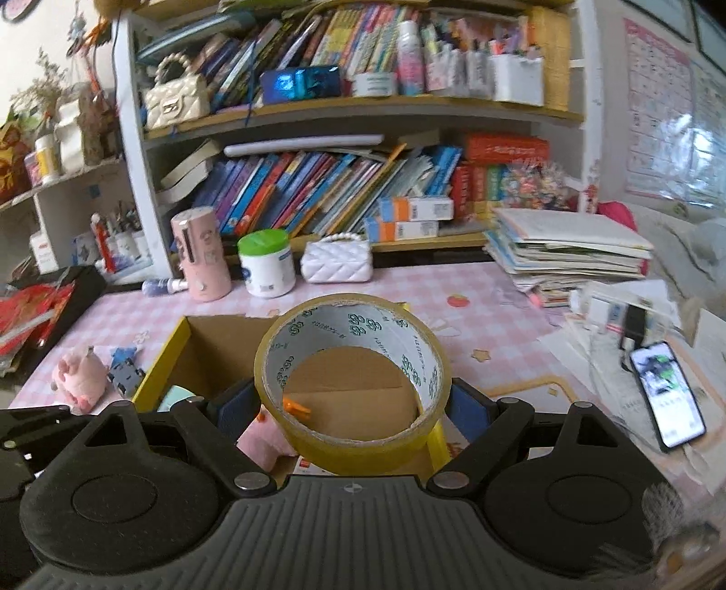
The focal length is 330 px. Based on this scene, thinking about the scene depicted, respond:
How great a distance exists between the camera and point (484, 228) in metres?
0.715

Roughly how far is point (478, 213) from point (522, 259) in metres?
0.305

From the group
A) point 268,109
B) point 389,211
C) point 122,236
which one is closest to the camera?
point 268,109

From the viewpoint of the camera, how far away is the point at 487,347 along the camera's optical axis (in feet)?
1.462

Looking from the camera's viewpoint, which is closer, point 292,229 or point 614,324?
point 614,324

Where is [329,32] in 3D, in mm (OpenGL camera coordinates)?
(-39, 531, -515)

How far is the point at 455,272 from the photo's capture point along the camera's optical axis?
638mm

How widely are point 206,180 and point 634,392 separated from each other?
0.852 metres

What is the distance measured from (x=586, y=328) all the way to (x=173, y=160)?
864 mm

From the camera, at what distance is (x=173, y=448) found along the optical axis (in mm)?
80

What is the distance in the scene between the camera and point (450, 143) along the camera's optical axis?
2.306 ft

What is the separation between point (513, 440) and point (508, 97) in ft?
2.147

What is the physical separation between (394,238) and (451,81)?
1.107 ft

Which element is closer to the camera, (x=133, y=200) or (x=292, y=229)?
(x=292, y=229)

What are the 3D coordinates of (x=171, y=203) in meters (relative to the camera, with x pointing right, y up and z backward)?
(-0.391, 0.216, -0.653)

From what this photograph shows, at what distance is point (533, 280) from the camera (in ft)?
1.652

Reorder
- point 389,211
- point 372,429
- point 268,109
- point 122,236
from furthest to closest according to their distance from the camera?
point 122,236, point 389,211, point 268,109, point 372,429

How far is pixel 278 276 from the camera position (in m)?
0.583

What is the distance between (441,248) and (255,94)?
50.2 cm

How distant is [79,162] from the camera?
0.472 m

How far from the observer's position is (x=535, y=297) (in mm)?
520

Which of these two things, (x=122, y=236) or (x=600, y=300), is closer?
(x=600, y=300)

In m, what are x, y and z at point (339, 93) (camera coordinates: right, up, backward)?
(-0.019, 0.397, -0.562)
